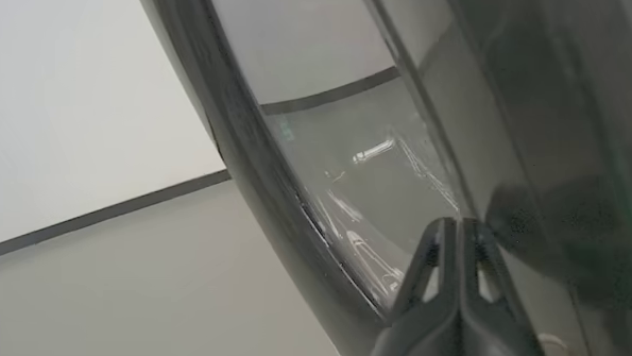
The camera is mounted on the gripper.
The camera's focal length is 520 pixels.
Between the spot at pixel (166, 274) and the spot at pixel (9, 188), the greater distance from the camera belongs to the spot at pixel (9, 188).
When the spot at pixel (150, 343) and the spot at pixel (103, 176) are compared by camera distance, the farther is the spot at pixel (103, 176).
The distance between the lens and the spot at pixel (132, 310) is 108.9 cm.
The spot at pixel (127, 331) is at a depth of 102.2 cm.
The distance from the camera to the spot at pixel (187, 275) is 112.6 cm.
